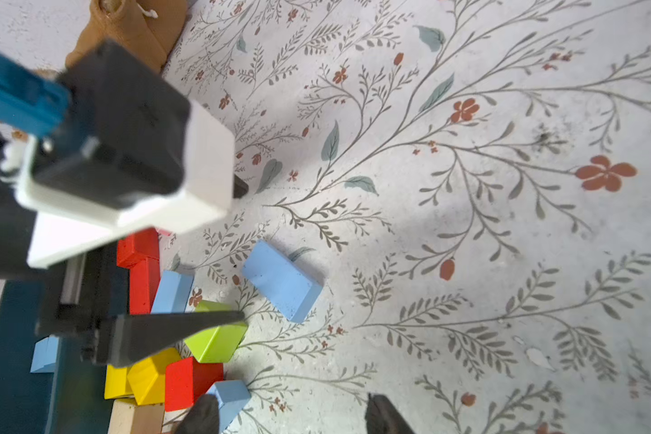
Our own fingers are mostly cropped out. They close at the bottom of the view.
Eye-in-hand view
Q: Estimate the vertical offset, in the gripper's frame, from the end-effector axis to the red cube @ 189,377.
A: 85mm down.
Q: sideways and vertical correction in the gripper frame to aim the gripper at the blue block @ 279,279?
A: 11mm to the left, then 28mm down.
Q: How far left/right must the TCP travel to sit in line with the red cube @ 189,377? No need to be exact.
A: 73mm to the left.
